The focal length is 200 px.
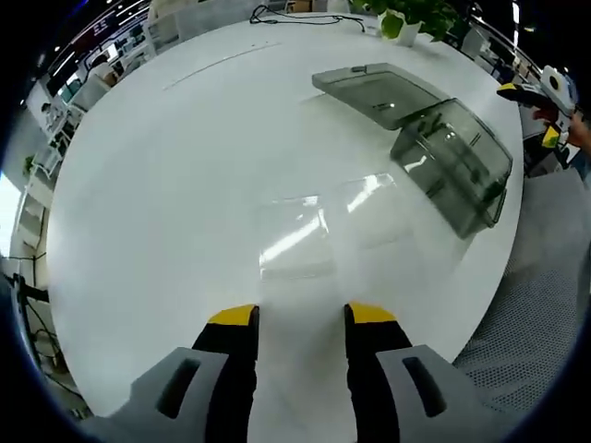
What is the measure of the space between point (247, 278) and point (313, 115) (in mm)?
172

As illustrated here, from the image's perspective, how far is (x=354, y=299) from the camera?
122 millimetres

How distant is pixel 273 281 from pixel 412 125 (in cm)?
17.9

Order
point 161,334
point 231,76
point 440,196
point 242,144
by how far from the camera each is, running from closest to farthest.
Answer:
point 161,334 < point 440,196 < point 242,144 < point 231,76

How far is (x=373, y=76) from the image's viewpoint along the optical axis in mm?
197

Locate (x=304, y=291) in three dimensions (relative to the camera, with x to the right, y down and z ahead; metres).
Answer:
(0.003, 0.048, 0.125)

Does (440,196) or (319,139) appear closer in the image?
(440,196)

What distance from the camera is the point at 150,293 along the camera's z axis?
0.12 metres

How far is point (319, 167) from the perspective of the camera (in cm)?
16.2

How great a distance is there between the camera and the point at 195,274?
0.421 ft

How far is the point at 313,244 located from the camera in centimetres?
13.7

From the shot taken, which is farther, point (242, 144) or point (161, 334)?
point (242, 144)

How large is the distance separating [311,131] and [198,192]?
0.12 metres

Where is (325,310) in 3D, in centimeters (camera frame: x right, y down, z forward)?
(1.7, 6.1, 12.0)

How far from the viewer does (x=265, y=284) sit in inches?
4.98

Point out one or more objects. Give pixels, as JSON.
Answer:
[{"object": "clear dividers", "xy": [309, 226]}]

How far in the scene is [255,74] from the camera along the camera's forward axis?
23.5cm

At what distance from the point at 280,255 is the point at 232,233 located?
41 millimetres
